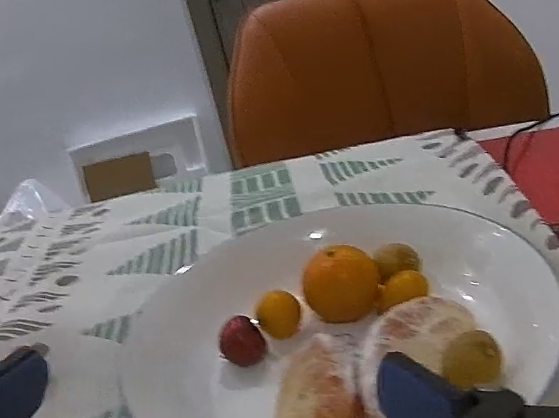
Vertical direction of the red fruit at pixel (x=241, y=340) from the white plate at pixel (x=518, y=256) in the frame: down
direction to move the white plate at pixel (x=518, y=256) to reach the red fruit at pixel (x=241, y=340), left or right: left
